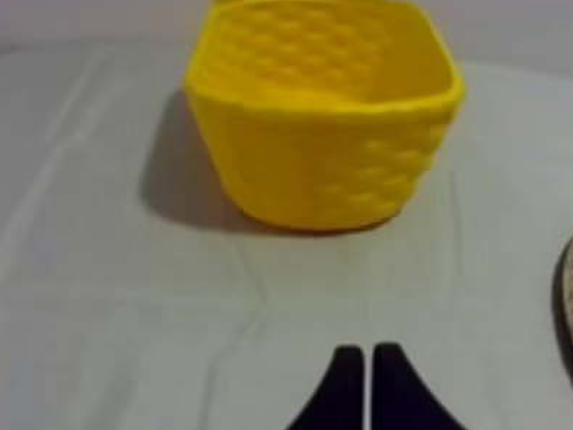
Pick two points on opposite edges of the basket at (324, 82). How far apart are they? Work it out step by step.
True span ≈ 17.6 cm
Edges: (191, 109), (455, 109)
Apparent span = 455 − 191 = 264 px
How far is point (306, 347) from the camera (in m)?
0.35
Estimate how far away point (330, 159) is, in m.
0.36
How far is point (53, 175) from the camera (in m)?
0.45
